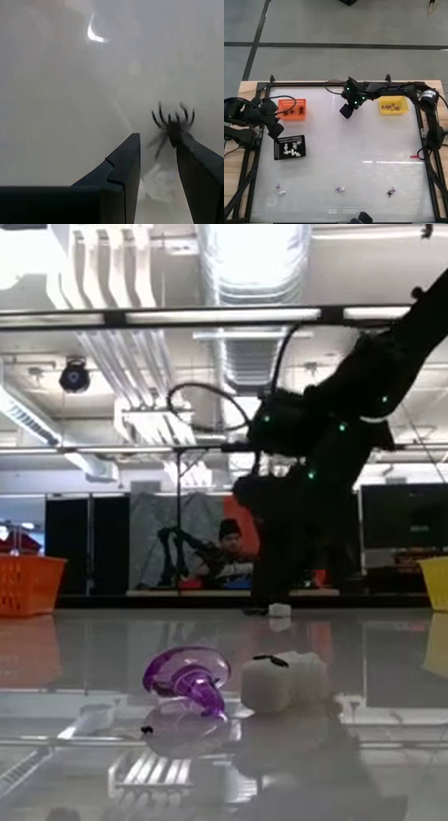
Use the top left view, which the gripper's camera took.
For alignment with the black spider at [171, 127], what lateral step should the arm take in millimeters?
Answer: Right 6 mm
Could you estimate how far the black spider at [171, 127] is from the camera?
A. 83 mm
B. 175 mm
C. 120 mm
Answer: C. 120 mm
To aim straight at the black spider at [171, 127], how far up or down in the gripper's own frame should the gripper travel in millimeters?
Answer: Up 5 mm
